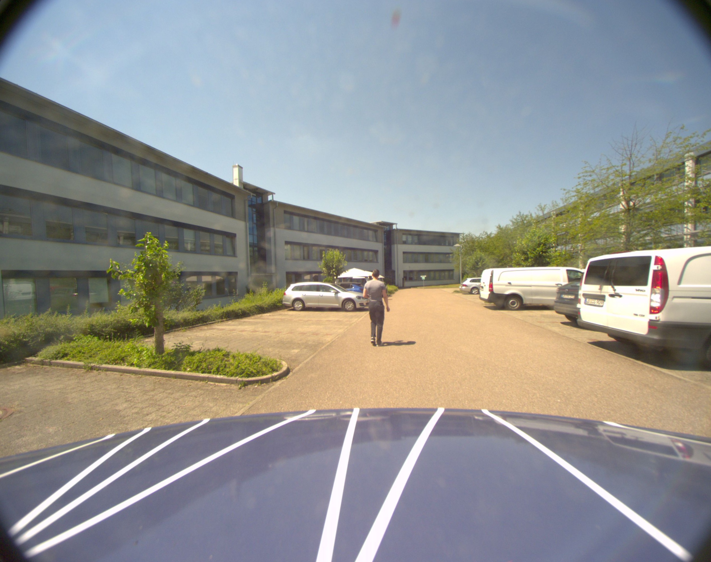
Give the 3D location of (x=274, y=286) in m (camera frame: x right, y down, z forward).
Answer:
(-8.27, 0.23, 25.15)

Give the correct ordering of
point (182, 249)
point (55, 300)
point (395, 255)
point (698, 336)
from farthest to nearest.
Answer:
point (395, 255) → point (182, 249) → point (55, 300) → point (698, 336)

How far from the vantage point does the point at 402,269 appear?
43.1 meters

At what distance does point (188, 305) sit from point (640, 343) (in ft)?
40.1

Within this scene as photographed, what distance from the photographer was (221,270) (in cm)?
1938

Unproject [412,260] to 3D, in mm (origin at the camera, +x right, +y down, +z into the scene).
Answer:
(9811, -4197, 44116)

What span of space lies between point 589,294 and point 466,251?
33789 mm

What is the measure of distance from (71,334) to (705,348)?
37.5ft

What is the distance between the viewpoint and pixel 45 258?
10442mm

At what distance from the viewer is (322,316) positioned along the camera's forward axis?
38.1ft

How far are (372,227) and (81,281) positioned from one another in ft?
104

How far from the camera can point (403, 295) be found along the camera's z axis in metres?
23.9

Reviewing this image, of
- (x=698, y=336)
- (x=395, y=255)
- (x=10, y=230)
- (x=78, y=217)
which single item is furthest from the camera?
(x=395, y=255)

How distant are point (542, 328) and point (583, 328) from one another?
2892 millimetres

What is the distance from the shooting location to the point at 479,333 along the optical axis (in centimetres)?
731

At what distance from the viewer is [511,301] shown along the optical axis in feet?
35.4

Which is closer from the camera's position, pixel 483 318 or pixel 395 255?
pixel 483 318

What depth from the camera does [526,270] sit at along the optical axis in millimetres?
10781

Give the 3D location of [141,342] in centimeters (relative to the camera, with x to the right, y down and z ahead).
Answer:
(-567, 155, 659)

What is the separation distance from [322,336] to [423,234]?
134 feet

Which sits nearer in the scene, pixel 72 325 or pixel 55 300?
pixel 72 325

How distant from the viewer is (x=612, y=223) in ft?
53.9

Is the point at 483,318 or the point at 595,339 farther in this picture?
the point at 483,318
